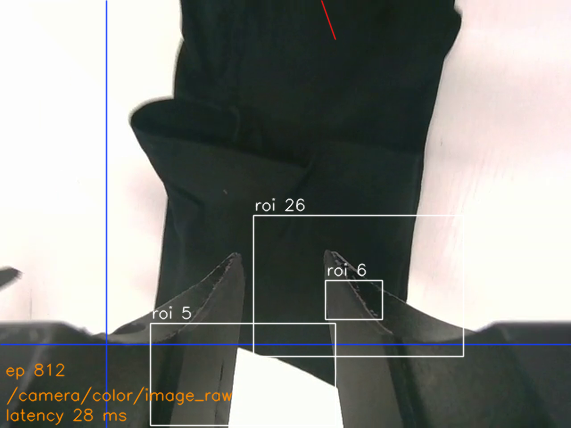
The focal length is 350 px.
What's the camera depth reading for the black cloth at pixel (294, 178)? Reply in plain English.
The black cloth at pixel (294, 178) sits about 28.7 cm away.
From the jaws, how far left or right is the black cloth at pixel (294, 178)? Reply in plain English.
Approximately 0.8 cm right.
